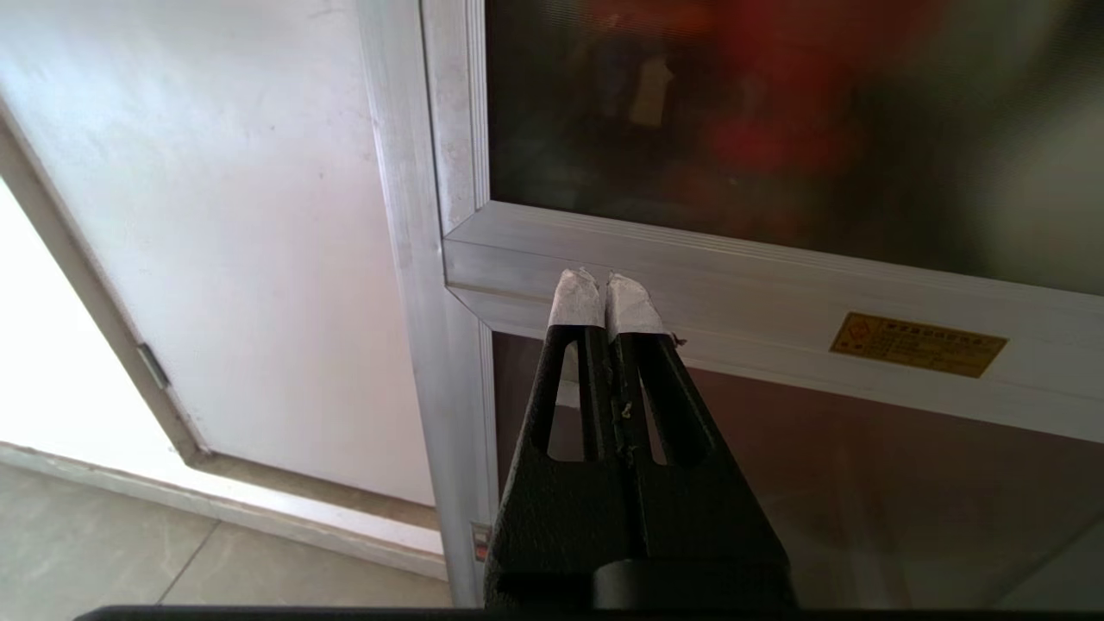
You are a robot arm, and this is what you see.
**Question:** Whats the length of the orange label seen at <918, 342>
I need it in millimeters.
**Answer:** Around 87 mm long.

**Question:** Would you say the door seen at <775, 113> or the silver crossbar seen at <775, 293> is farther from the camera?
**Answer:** The silver crossbar is the more distant one.

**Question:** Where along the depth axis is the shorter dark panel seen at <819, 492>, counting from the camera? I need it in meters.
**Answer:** About 0.432 m.

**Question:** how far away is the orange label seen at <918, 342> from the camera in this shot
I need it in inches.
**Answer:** The camera is 12.8 in from the orange label seen at <918, 342>.

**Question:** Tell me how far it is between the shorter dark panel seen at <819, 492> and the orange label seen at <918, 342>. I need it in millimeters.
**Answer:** They're about 162 mm apart.

